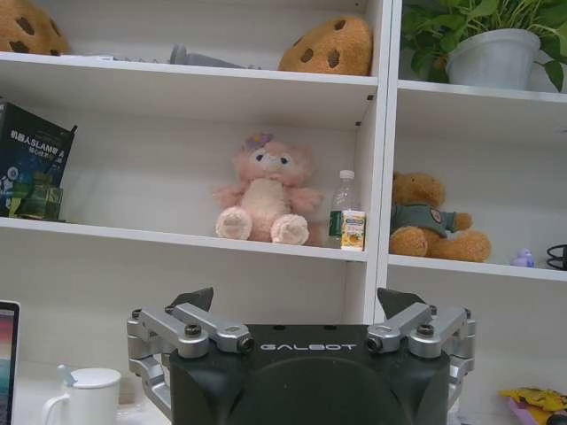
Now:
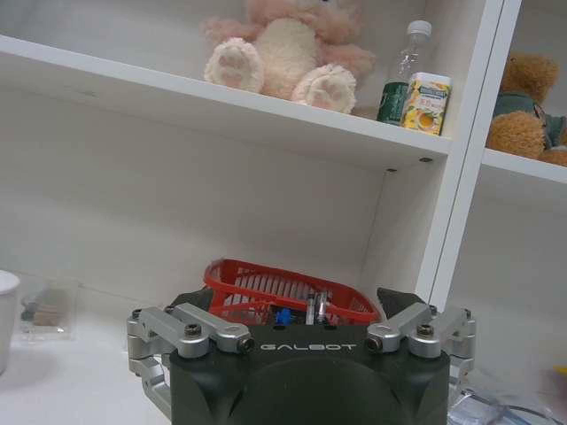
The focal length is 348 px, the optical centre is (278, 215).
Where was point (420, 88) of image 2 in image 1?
[347, 220]
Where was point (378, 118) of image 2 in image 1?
[329, 233]
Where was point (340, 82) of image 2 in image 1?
[297, 225]
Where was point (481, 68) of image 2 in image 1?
[377, 208]
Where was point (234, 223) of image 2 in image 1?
[244, 311]
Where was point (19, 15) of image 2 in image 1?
[87, 188]
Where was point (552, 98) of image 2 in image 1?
[453, 194]
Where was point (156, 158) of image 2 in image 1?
[185, 271]
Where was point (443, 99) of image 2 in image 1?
[362, 225]
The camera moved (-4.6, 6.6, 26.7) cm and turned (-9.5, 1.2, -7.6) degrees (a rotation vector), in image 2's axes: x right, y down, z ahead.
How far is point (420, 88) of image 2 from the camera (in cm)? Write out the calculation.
In image 1: (347, 220)
Lens distortion: small
Without the rotation = (347, 220) rotated by (9.5, -1.2, 7.6) degrees = (343, 171)
Shift in y = 171 − 88 = 83 px
Pixels from centre = 171 − 215 = -44 px
Depth = (focal length × move down − pixels from centre × move ahead) / shift = (348 × 6.6 − (-44) × 26.7) / 83 = (2296.8 − (-1174.8)) / 83 = 3471.6 / 83 = 41.8 cm
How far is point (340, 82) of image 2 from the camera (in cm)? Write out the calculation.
In image 1: (297, 225)
Lens distortion: small
Without the rotation = (297, 225) rotated by (9.5, -1.2, 7.6) degrees = (292, 169)
Shift in y = 169 − 82 = 87 px
Pixels from centre = 169 − 215 = -46 px
Depth = (focal length × move down − pixels from centre × move ahead) / shift = (348 × 6.6 − (-46) × 26.7) / 87 = (2296.8 − (-1228.2)) / 87 = 3525 / 87 = 40.5 cm
